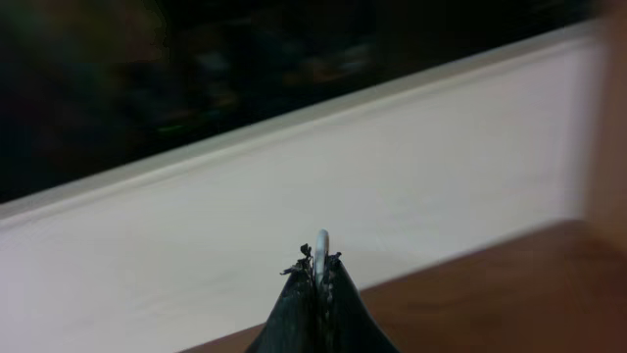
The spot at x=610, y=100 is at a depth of 516 millimeters.
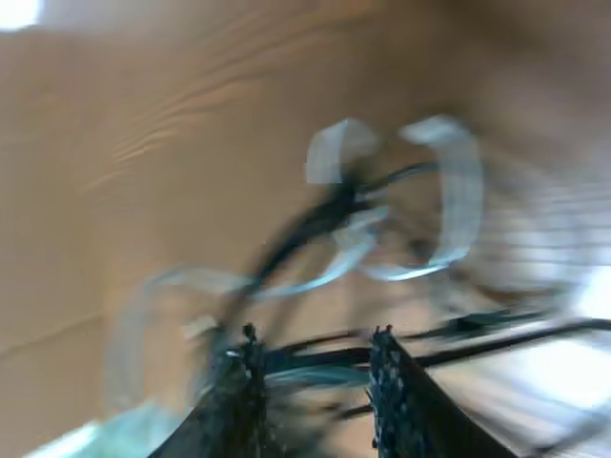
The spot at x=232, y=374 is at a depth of 81 millimeters.
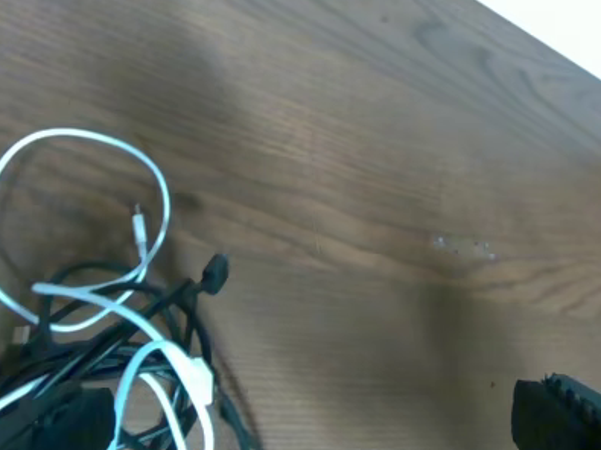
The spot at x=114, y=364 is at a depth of 268 millimeters.
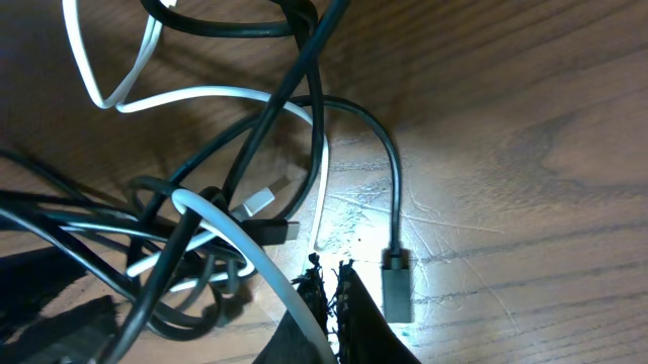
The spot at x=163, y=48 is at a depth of 160 millimeters.
